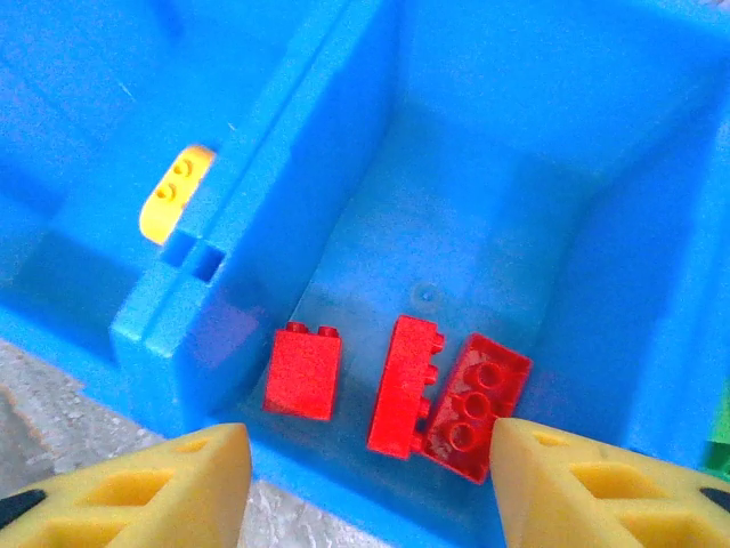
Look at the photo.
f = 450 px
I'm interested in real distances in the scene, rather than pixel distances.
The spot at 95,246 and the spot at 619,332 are 27 centimeters apart.
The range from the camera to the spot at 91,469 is 7 centimeters.
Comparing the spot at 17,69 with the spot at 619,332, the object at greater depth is the spot at 17,69.
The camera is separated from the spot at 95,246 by 25 centimeters.
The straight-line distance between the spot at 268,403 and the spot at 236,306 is 6 centimeters.
